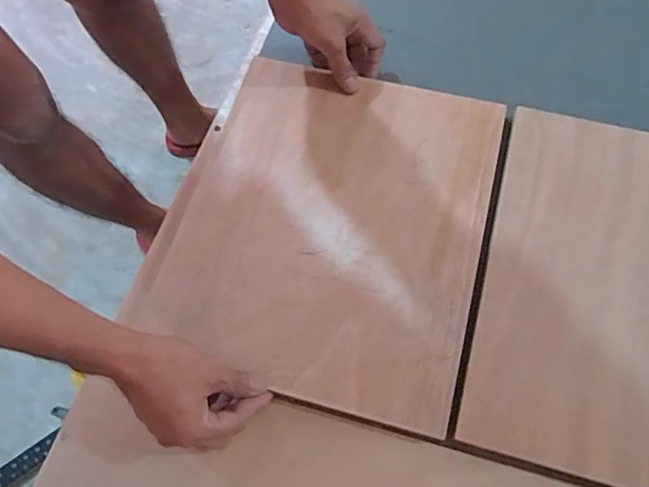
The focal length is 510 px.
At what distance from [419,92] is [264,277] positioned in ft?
0.917

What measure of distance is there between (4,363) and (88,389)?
1.879 feet

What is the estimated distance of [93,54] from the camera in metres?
1.213

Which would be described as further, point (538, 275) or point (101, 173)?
point (101, 173)

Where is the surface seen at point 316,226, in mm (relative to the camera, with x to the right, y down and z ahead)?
(-8, -18, 535)

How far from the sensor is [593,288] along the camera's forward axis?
1.650 feet

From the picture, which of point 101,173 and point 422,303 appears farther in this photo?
point 101,173

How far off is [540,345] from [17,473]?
832 mm

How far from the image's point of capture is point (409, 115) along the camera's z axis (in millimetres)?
586

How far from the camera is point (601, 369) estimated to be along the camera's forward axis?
0.469 m

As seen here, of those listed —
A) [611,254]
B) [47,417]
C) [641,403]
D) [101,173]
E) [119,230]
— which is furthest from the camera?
[119,230]

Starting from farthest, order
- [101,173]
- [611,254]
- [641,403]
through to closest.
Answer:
[101,173] → [611,254] → [641,403]

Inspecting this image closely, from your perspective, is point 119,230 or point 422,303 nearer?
point 422,303

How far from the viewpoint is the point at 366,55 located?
607 millimetres

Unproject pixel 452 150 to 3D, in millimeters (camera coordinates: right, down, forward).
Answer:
(141, -102, 560)

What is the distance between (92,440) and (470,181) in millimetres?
446

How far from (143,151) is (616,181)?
34.97 inches

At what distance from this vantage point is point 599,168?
555 millimetres

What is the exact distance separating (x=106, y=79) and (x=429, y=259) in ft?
3.249

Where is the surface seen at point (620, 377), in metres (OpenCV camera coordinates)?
(0.271, 0.122, 0.464)

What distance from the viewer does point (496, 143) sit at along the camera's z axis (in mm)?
562

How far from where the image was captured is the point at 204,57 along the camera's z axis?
1213 millimetres

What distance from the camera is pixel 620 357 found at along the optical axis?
1.551 ft
